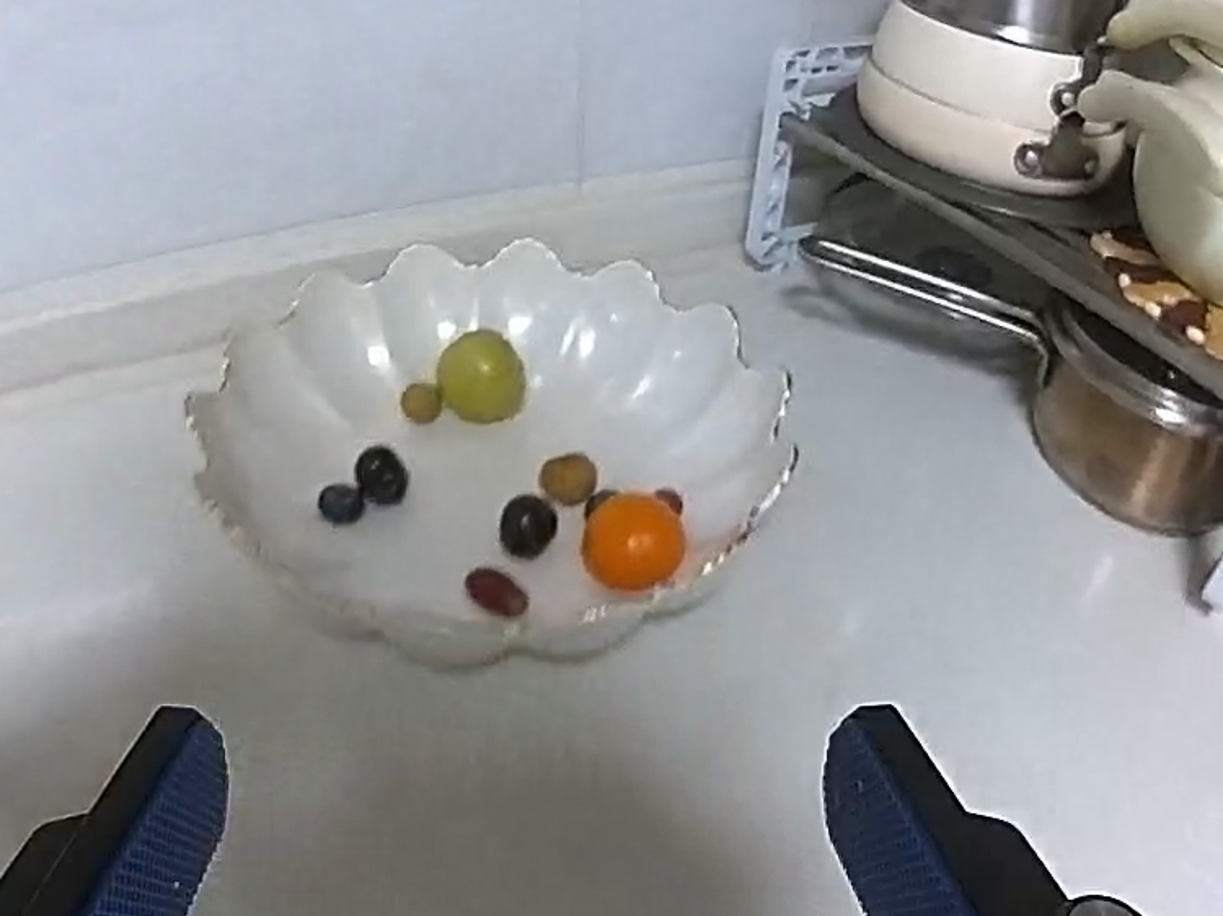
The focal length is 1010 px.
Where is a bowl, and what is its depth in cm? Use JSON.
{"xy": [651, 385], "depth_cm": 53.6}
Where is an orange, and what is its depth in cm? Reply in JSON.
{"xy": [633, 540], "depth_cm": 42.7}
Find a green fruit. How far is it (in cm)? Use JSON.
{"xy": [478, 370], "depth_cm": 51.0}
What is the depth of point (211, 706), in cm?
40.1
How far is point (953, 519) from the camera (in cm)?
49.9
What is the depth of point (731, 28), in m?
0.64
